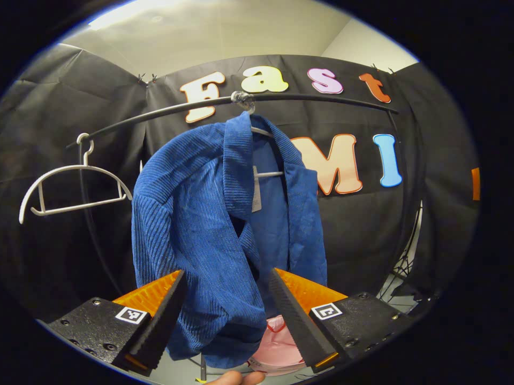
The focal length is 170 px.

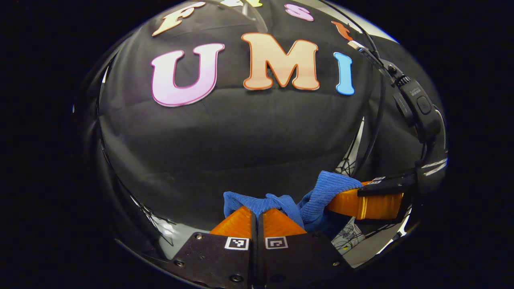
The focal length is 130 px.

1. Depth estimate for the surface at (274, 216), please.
105 millimeters
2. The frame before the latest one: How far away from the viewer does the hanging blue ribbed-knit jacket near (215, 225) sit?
176 millimeters
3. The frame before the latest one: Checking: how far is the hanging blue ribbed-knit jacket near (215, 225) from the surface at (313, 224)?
200 millimeters
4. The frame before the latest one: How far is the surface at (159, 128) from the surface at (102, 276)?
837 millimeters
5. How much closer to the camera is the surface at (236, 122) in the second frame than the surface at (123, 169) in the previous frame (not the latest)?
130 millimeters
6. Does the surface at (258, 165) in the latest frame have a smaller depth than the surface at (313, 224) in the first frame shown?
no
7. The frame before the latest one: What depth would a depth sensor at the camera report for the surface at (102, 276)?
377 millimeters
